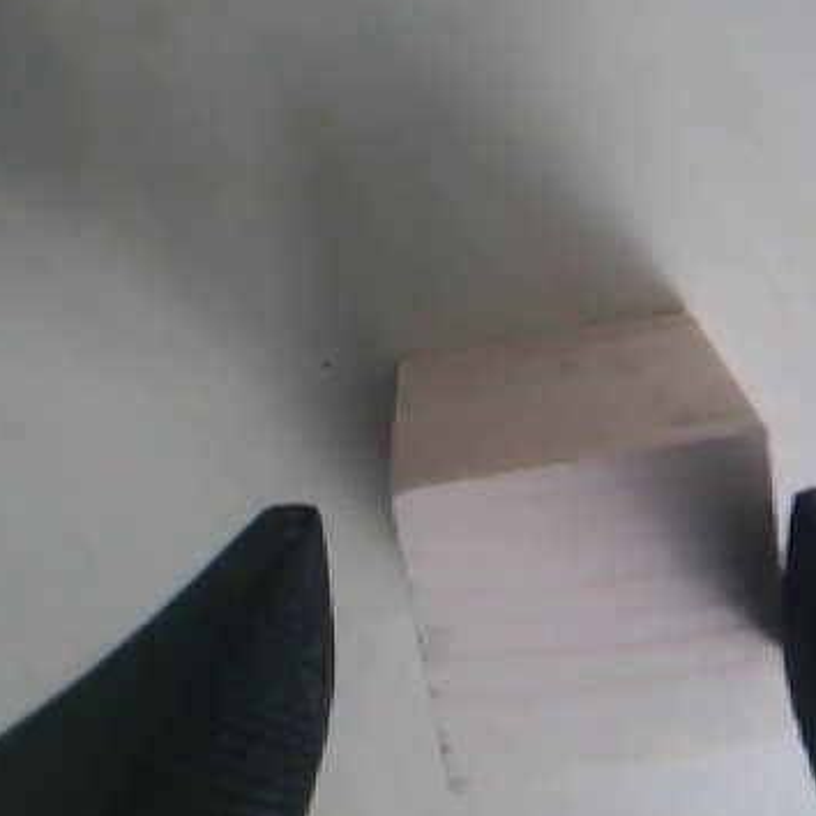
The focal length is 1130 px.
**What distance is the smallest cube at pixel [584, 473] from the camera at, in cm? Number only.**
11.7

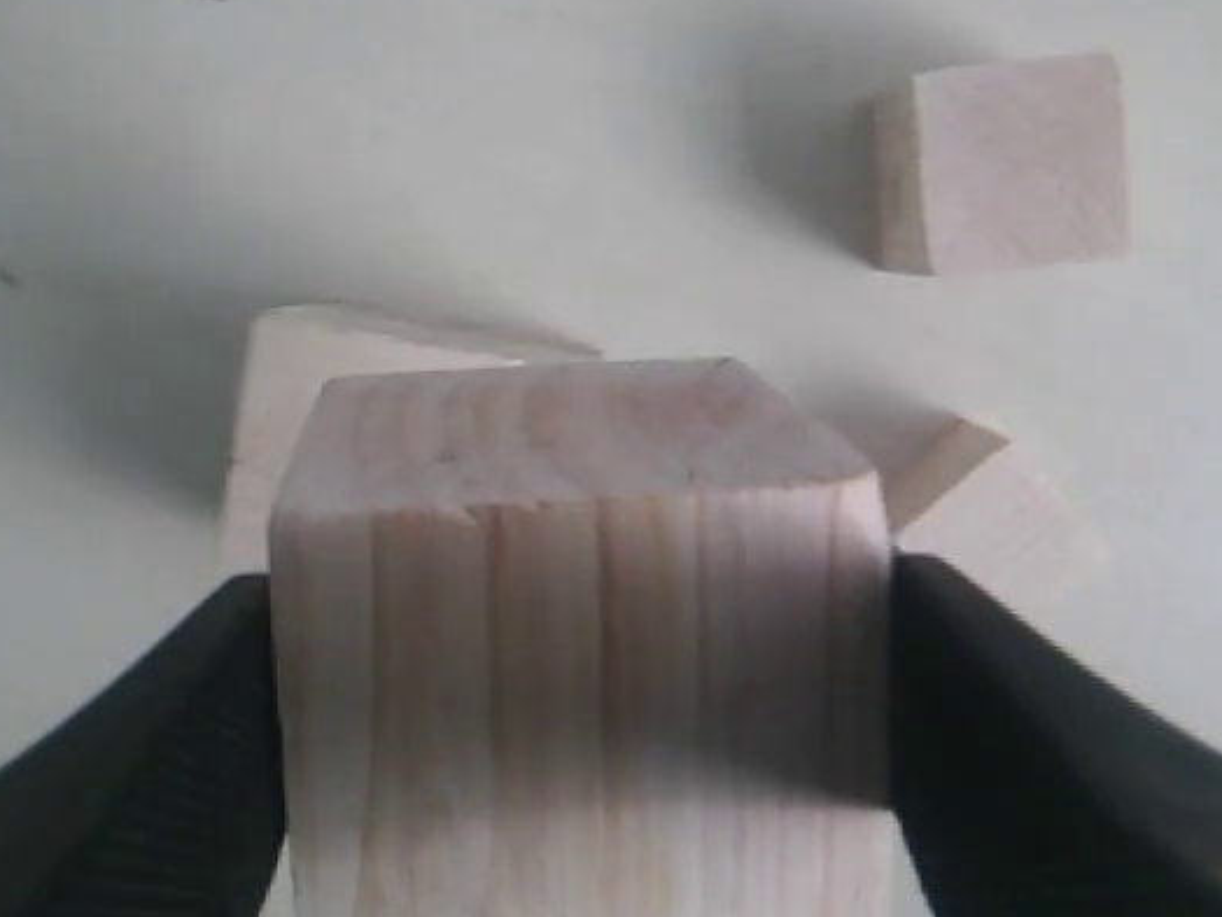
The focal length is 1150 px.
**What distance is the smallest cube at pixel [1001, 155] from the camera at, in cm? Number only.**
27.3

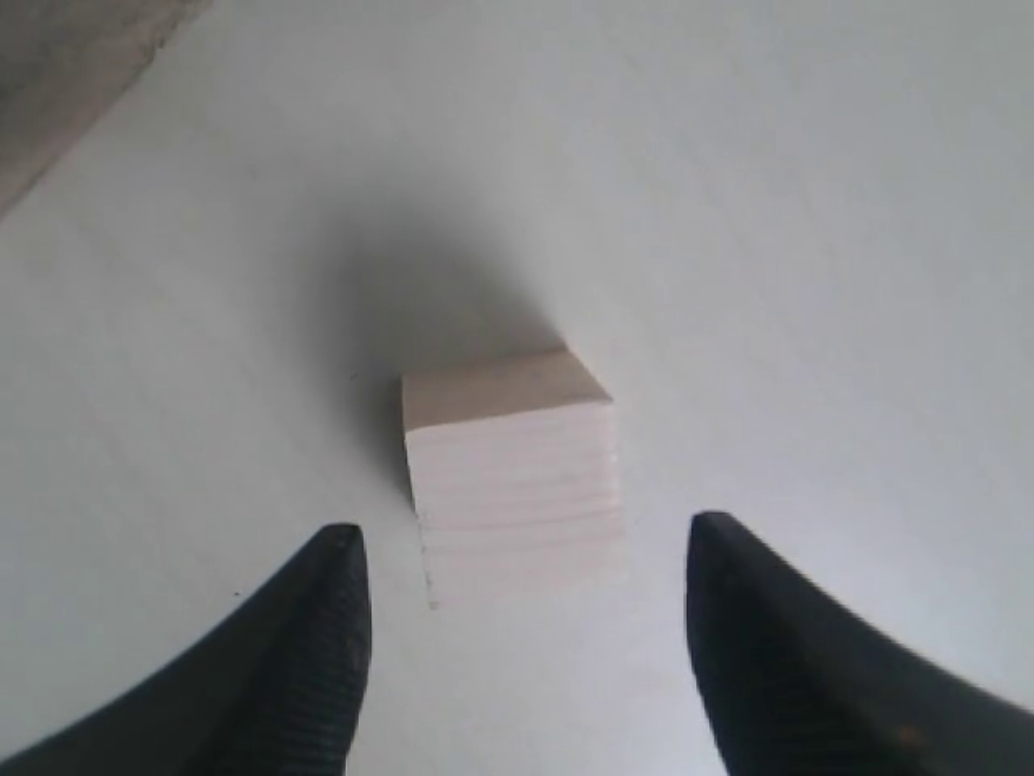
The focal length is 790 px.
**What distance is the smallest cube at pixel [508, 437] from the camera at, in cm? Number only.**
14.6

